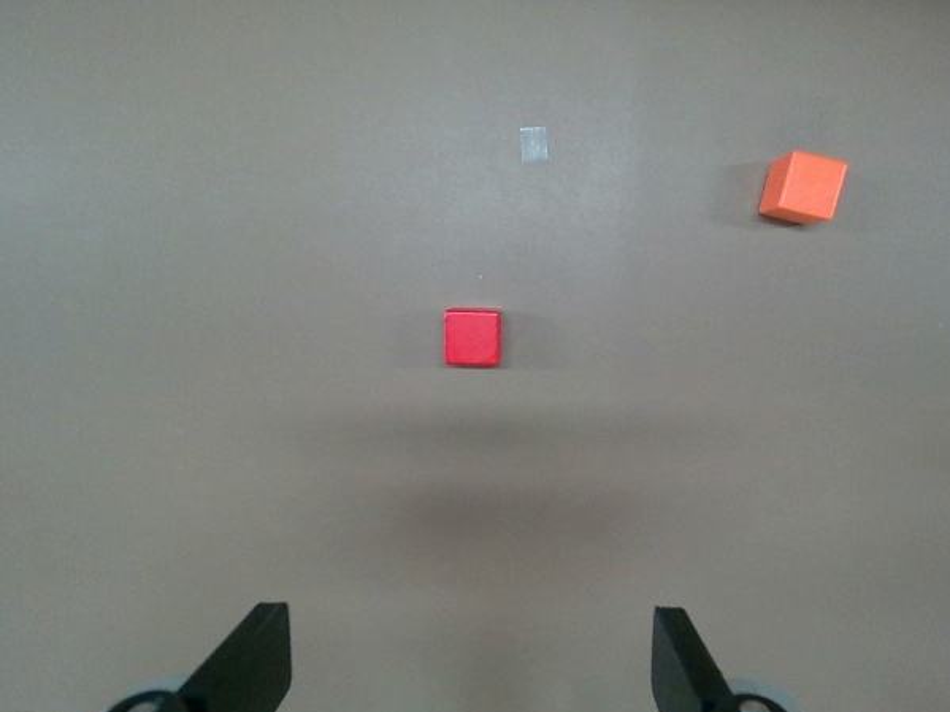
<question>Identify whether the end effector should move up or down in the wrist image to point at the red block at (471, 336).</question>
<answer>Needs to go up.</answer>
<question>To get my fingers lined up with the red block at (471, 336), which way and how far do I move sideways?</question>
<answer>Something like 27 millimeters to the left.</answer>
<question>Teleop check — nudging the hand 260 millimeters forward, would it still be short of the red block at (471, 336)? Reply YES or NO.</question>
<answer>YES</answer>
